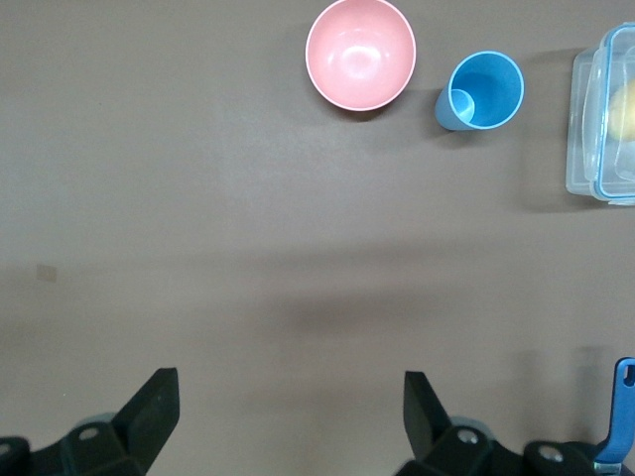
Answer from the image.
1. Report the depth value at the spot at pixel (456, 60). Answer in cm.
51.7 cm.
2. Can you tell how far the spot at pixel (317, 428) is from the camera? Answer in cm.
58.9 cm.
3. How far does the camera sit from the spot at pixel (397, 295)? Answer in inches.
22.0 in.
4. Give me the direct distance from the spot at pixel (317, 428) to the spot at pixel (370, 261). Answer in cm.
27.4 cm.
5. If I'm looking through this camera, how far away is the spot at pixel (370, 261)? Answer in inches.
21.8 in.
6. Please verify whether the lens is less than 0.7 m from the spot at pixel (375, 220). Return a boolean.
True
